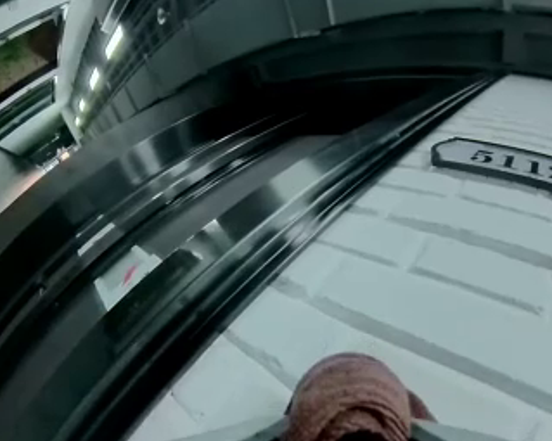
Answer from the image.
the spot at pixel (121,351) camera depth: 7.3 inches
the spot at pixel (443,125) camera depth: 18.3 inches
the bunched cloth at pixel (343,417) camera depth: 2.5 inches
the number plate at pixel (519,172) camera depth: 9.9 inches
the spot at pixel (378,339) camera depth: 6.2 inches
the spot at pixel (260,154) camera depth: 50.1 inches
